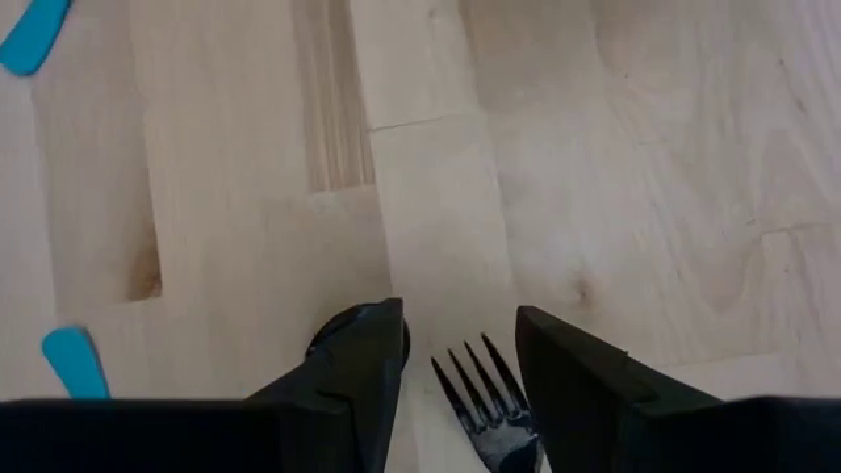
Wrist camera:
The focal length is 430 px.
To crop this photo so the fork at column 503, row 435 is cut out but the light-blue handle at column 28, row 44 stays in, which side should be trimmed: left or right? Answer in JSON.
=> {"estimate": "right"}
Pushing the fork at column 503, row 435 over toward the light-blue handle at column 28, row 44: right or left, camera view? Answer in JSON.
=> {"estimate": "left"}
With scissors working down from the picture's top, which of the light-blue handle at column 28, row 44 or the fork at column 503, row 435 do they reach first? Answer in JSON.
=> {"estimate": "the light-blue handle"}
